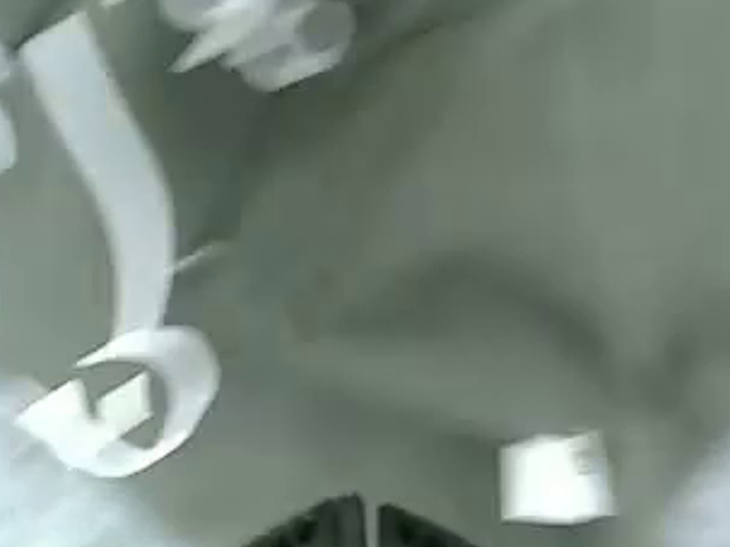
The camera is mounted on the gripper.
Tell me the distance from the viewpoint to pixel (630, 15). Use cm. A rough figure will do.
20
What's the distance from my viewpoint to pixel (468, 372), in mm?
219
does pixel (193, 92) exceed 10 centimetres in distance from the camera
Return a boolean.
true
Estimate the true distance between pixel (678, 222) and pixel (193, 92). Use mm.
96
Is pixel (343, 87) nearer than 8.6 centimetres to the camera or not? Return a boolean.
false
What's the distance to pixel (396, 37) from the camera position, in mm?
209
